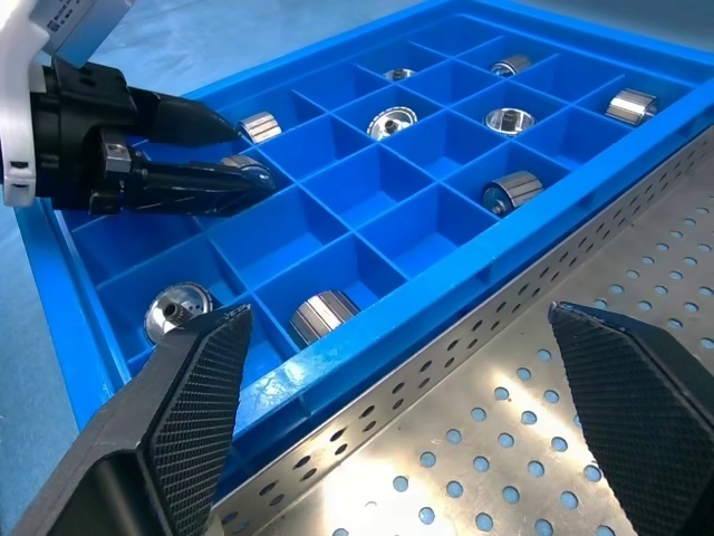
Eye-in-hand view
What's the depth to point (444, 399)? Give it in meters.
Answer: 0.201 meters
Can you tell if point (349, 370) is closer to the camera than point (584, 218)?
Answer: Yes
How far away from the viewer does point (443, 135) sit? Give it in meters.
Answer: 0.302 meters
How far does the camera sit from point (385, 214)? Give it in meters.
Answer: 0.230 meters
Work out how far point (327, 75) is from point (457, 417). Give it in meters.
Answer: 0.269 meters
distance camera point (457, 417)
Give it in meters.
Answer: 0.196 meters
